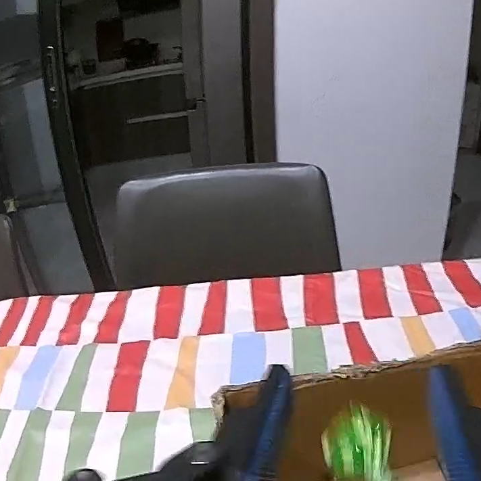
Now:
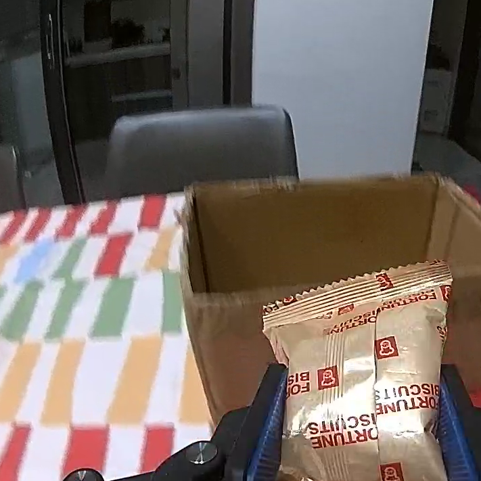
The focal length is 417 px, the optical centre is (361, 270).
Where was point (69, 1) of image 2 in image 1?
[76, 22]
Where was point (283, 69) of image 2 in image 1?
[309, 100]
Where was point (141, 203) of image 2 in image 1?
[156, 298]
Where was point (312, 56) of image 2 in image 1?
[341, 85]
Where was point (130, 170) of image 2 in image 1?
[142, 239]
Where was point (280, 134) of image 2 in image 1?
[313, 193]
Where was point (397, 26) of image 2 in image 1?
[433, 49]
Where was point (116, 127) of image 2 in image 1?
[123, 187]
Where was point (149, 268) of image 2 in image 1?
[172, 403]
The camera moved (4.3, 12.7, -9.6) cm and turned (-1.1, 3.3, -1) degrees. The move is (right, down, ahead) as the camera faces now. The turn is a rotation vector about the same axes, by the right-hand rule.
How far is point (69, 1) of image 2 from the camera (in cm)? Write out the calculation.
Same point in image 1: (76, 22)
Lens distortion: too large to triangulate
Depth ≈ 226.6 cm
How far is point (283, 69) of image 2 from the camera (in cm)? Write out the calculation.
Same point in image 1: (309, 100)
Lens distortion: too large to triangulate
Depth ≈ 122.8 cm
